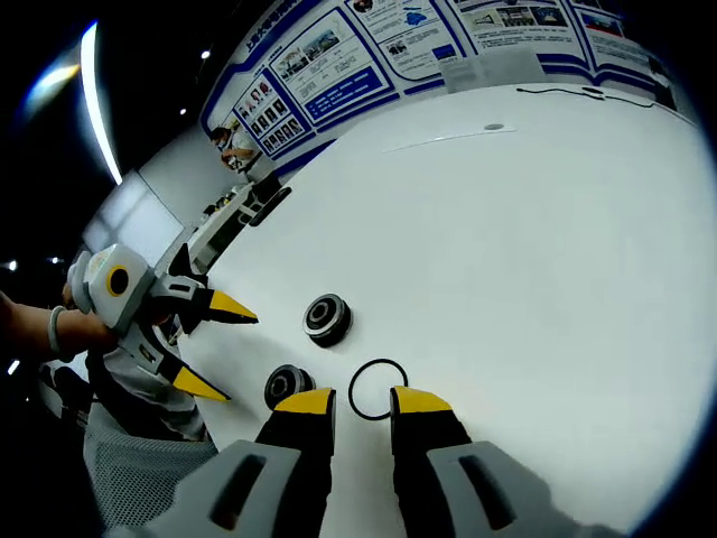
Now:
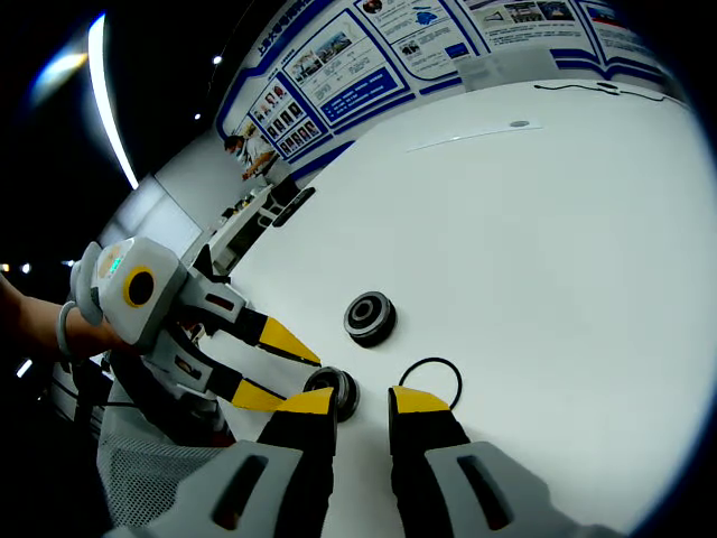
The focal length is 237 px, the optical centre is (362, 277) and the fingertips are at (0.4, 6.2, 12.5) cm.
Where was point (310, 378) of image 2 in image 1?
[272, 375]
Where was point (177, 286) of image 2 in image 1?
[147, 284]
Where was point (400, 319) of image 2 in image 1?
[355, 321]
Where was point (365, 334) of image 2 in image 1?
[320, 335]
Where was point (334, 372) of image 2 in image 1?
[291, 370]
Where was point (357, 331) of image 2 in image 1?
[314, 331]
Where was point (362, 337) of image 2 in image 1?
[317, 338]
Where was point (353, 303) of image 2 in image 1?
[312, 304]
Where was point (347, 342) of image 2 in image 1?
[306, 341]
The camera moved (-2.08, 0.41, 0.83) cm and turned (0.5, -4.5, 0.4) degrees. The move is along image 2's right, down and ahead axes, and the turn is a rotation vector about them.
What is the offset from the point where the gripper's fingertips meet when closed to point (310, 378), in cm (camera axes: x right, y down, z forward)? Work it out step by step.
In image 1: (272, 375)
Lens distortion: too large to triangulate
Depth ≈ 16.9 cm
Right of the camera ≈ -4.0 cm
Down from the camera ≈ 7.8 cm
Offset = (right, down, depth) − fingertips = (-4.0, 7.8, 16.9) − (0.4, 6.2, 12.5) = (-4.4, 1.6, 4.4) cm
Would closing now pinch that exact spot? no
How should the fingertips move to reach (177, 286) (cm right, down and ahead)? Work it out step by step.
In image 1: (147, 284)
Lens distortion: too large to triangulate
Depth ≈ 14.1 cm
Right of the camera ≈ -14.2 cm
Down from the camera ≈ 0.7 cm
Offset = (right, down, depth) − fingertips = (-14.2, 0.7, 14.1) − (0.4, 6.2, 12.5) = (-14.6, -5.5, 1.6) cm
Would closing now pinch that exact spot? no
